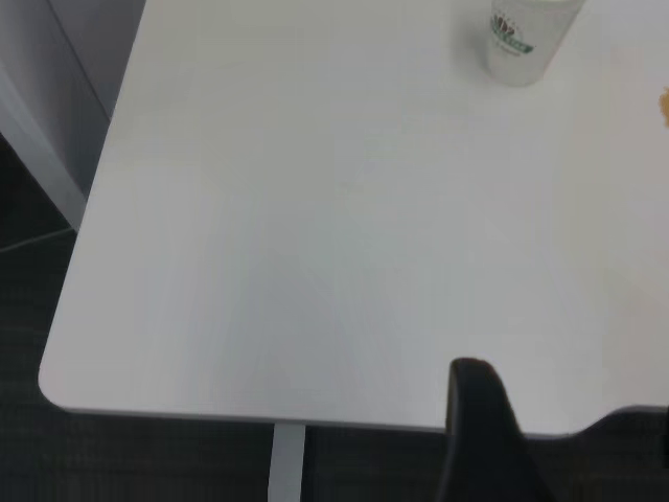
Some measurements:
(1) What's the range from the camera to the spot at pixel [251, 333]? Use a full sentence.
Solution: The spot at pixel [251, 333] is at a depth of 0.521 m.
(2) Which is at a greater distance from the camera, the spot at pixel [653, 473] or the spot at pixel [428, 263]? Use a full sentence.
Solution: When the spot at pixel [653, 473] and the spot at pixel [428, 263] are compared by camera distance, the farther is the spot at pixel [653, 473].
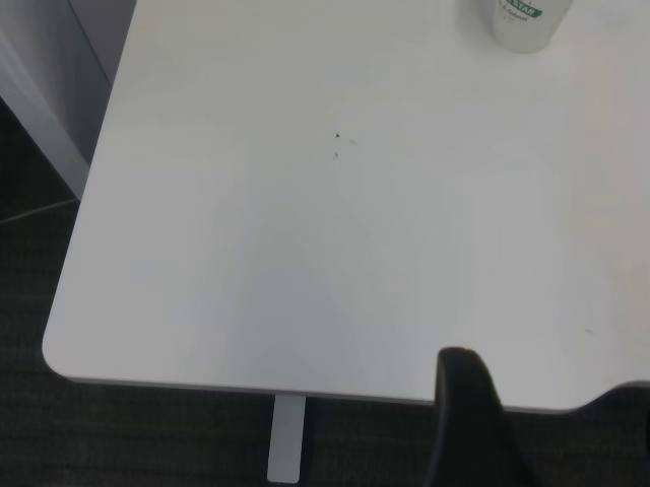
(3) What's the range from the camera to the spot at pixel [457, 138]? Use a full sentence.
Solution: The spot at pixel [457, 138] is at a depth of 0.571 m.
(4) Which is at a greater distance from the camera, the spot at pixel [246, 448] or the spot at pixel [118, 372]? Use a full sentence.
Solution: When the spot at pixel [246, 448] and the spot at pixel [118, 372] are compared by camera distance, the farther is the spot at pixel [246, 448].
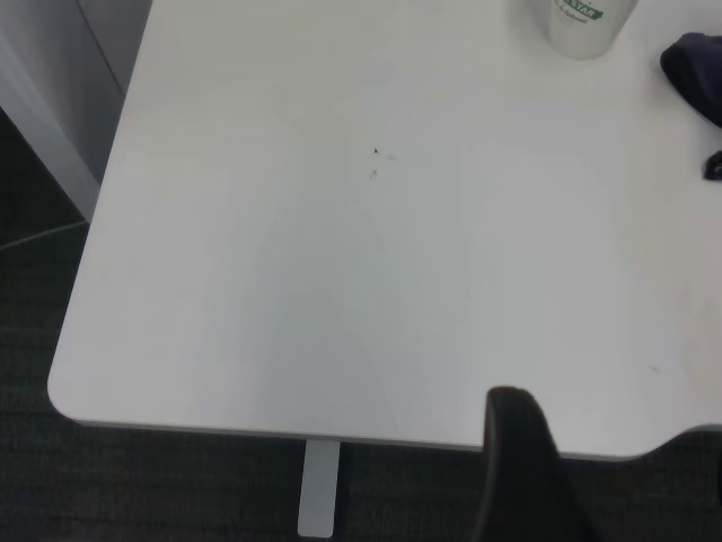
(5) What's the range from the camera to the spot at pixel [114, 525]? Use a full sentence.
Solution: The spot at pixel [114, 525] is at a depth of 1.315 m.
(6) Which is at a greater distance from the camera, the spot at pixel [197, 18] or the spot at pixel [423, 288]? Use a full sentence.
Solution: When the spot at pixel [197, 18] and the spot at pixel [423, 288] are compared by camera distance, the farther is the spot at pixel [197, 18].
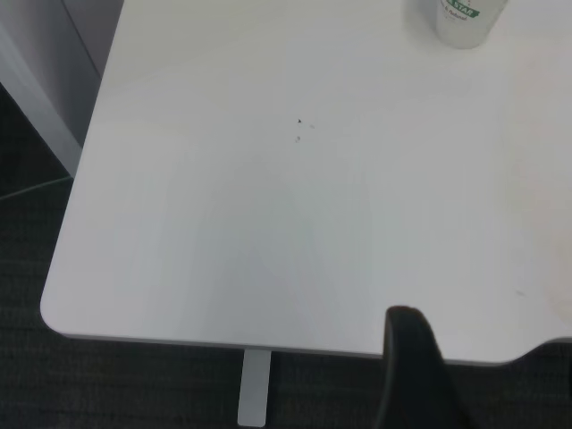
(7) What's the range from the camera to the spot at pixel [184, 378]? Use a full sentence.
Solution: The spot at pixel [184, 378] is at a depth of 1.346 m.
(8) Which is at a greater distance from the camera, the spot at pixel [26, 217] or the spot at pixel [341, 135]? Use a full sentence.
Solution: When the spot at pixel [26, 217] and the spot at pixel [341, 135] are compared by camera distance, the farther is the spot at pixel [26, 217].
